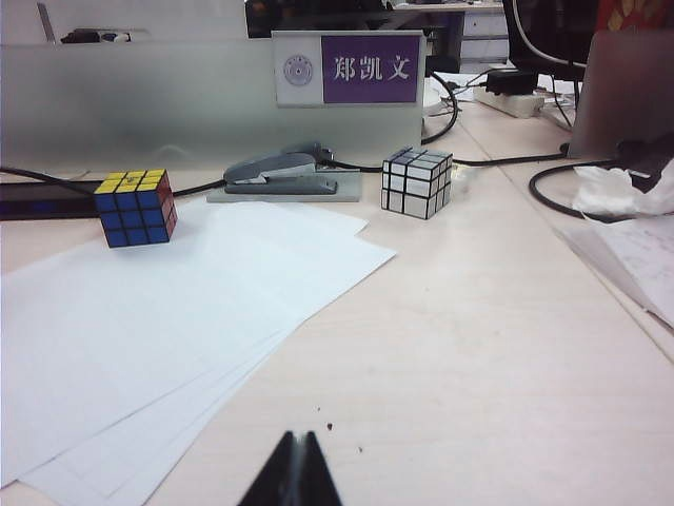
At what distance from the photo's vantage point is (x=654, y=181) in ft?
1.790

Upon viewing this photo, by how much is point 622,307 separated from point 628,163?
327 mm

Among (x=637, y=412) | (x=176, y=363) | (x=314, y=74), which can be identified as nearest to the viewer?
(x=637, y=412)

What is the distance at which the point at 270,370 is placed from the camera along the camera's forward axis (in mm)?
318

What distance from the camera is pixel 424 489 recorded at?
24.3 cm

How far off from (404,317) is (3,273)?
14.15 inches

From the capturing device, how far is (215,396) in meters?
0.300

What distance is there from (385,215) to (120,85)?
1.237 feet

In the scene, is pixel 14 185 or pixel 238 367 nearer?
pixel 238 367

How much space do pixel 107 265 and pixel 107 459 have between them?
222 mm

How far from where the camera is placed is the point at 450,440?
26.8 cm

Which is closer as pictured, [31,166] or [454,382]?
[454,382]

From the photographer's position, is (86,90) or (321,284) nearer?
(321,284)

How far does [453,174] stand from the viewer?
0.568 m

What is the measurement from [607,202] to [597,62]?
21.5cm

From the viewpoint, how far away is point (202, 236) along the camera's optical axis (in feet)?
1.592

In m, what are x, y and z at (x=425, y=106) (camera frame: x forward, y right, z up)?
(0.727, 0.126, 0.219)

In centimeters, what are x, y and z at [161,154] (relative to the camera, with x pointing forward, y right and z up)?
(65.2, -24.6, 13.2)

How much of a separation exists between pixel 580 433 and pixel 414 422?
0.092 meters

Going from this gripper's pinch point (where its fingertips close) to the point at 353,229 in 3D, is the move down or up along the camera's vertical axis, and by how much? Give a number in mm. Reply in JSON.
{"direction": "up", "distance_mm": 60}

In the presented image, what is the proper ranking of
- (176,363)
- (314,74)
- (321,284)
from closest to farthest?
(176,363), (321,284), (314,74)

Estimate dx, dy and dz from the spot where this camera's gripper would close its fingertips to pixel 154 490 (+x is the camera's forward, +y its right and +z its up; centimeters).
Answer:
(15.0, -8.8, -8.5)

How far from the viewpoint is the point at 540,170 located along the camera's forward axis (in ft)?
2.053

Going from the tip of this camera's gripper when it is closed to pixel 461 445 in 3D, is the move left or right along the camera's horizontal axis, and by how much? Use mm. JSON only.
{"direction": "right", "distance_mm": 74}

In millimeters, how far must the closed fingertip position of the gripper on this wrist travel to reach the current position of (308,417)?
197

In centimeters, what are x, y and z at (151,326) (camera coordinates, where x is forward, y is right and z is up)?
(36.1, -14.4, -5.6)

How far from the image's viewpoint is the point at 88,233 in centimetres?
49.7
